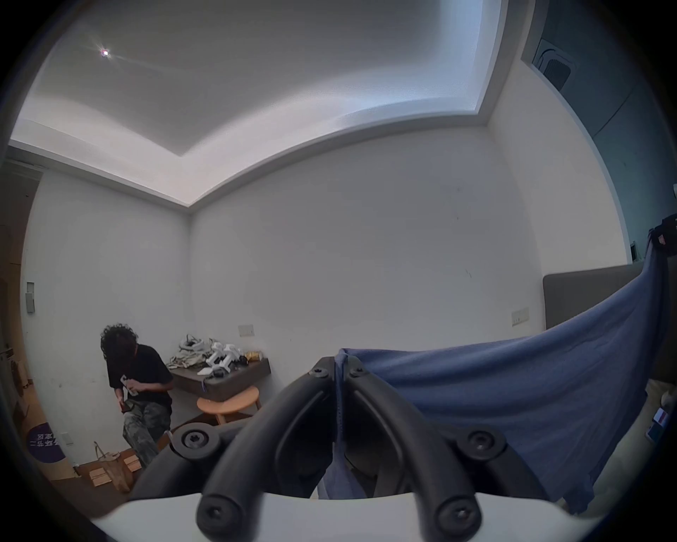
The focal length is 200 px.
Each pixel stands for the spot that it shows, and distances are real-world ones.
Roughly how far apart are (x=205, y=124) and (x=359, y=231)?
1636mm

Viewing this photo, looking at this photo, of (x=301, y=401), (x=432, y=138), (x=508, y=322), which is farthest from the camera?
(x=432, y=138)

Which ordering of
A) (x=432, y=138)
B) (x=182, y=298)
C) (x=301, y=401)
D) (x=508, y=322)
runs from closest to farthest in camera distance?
(x=301, y=401) < (x=508, y=322) < (x=432, y=138) < (x=182, y=298)

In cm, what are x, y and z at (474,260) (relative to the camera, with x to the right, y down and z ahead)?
(92.9, -7.9, 117.6)

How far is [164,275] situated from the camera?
1.51 metres

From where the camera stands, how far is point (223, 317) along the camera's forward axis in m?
1.67

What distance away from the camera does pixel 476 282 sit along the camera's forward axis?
1163mm

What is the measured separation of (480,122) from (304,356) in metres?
2.48

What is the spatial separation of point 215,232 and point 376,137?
1.75 meters

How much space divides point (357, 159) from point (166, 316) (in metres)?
2.25

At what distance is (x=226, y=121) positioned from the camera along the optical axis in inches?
48.24

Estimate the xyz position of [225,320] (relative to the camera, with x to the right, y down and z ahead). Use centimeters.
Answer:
(-107.3, 46.1, 166.1)

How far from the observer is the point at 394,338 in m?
1.28

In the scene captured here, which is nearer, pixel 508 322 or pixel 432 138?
pixel 508 322

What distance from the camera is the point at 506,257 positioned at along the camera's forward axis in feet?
3.63

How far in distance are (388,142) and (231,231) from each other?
1.61 metres

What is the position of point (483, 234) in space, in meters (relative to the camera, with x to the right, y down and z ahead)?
(1.026, -0.266, 1.163)

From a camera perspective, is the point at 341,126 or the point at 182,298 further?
the point at 182,298

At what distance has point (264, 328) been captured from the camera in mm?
1541

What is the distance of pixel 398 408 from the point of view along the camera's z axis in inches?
2.40

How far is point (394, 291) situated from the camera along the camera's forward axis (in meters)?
1.31

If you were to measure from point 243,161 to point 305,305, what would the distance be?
150.9 cm
